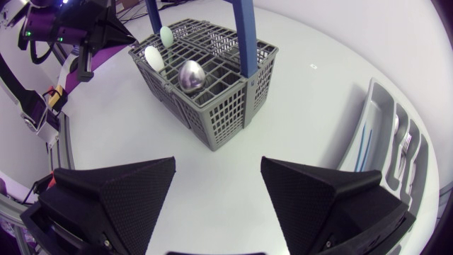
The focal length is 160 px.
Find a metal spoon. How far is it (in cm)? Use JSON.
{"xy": [192, 74], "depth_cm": 15.3}
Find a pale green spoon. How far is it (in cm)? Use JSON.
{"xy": [166, 32], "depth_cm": 21.2}
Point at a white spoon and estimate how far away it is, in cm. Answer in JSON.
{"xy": [153, 57], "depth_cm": 18.0}
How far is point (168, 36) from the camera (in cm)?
21.6
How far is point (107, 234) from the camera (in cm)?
3.5
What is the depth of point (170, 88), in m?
0.173
